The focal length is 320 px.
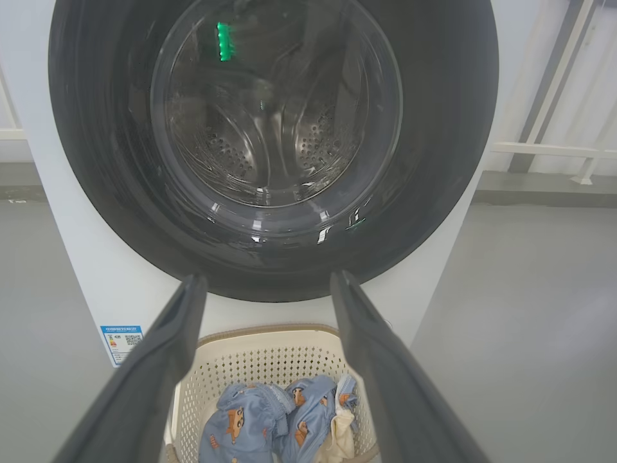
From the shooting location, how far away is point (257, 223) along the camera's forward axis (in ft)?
1.53

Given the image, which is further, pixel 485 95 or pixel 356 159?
pixel 356 159

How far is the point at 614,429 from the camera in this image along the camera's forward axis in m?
0.59

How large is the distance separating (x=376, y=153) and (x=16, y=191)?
130.7cm

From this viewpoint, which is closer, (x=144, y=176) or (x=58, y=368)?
(x=144, y=176)

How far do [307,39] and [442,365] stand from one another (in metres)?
0.64

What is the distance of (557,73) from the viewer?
4.035 feet

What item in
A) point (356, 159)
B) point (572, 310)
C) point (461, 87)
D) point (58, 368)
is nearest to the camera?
point (461, 87)

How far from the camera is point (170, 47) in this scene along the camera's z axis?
1.039 feet

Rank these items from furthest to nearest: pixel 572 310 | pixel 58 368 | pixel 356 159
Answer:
pixel 572 310 → pixel 58 368 → pixel 356 159

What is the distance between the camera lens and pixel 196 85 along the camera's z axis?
36.2 centimetres

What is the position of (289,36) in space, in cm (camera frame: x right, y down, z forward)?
(-2.1, -21.6, 34.5)

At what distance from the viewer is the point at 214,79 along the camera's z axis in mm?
365

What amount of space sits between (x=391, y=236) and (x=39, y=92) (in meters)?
0.45

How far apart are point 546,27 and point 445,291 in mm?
1040

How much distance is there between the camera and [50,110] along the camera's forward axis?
0.32 meters

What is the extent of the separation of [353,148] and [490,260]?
30.19 inches

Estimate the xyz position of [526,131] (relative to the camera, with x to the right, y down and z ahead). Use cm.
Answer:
(89.5, -41.4, 137.9)

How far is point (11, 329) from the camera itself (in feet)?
2.01

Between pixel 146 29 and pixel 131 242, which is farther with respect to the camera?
pixel 131 242

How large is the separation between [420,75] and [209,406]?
577 millimetres

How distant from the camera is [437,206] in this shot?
41.8cm

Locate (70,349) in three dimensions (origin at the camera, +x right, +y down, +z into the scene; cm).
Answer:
(-47.8, 23.9, 59.5)
